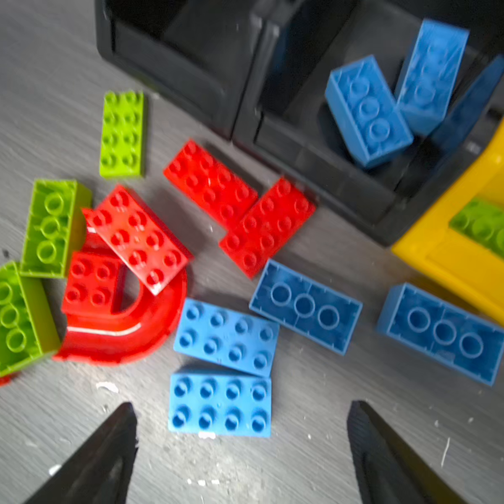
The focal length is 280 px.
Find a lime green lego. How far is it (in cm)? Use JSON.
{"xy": [14, 307], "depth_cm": 19.1}
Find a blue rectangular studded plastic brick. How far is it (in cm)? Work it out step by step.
Pixel: (431, 326)
Endpoints: (431, 357), (456, 306)
Size in the image = √((456 - 431)² + (357 - 306)²) = 57 px
True size ≈ 3.3 cm
Depth = focal length × true size / size in the image = 280 × 3.3 / 57 = 16.2 cm
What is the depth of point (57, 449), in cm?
19.5
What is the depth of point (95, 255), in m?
0.191
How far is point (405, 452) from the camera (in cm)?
7.0
